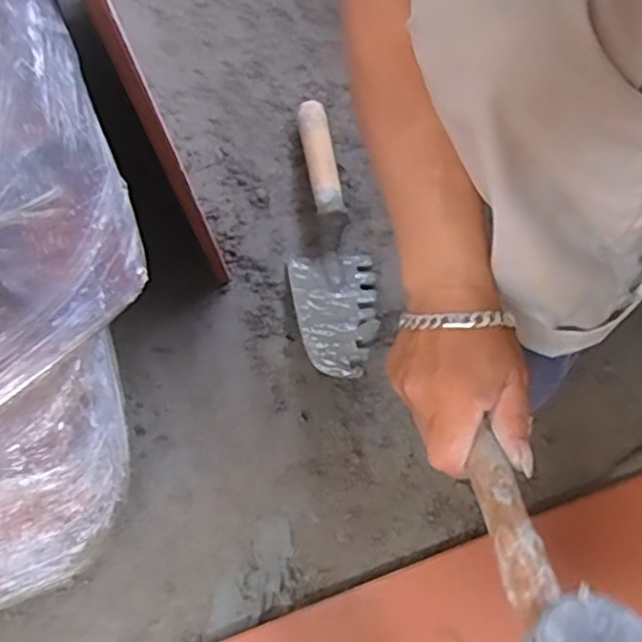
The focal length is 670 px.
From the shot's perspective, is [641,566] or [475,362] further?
[641,566]

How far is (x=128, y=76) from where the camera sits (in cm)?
42.9

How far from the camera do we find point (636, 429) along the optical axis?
0.56m

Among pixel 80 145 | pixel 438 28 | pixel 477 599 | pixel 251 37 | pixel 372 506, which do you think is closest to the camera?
pixel 438 28

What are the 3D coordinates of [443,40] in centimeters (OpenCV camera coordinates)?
(4.6, -10.5, 24.9)

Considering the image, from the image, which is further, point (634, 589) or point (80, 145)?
point (634, 589)

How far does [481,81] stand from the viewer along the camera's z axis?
0.823ft

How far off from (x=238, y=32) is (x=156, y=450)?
549 millimetres

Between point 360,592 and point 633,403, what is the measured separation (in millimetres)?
282

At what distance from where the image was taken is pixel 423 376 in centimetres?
40.9

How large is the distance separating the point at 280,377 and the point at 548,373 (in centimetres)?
22.0

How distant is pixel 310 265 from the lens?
2.062 ft

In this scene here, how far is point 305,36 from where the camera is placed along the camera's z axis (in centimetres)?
82.7

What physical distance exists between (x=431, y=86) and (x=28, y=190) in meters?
0.18

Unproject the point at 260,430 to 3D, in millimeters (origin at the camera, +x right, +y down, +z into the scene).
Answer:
(-49, 90, 553)

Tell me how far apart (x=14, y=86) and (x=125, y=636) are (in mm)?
370

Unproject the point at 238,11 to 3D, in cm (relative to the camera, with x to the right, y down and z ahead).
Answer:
(-10.6, -39.6, 85.5)

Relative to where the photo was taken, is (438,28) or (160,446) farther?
(160,446)

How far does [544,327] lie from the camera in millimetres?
499

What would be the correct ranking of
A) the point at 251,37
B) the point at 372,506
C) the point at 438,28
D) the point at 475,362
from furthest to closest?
1. the point at 251,37
2. the point at 372,506
3. the point at 475,362
4. the point at 438,28

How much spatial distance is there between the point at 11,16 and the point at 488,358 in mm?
302

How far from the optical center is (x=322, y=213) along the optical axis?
0.60 meters

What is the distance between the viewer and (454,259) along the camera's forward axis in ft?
1.37
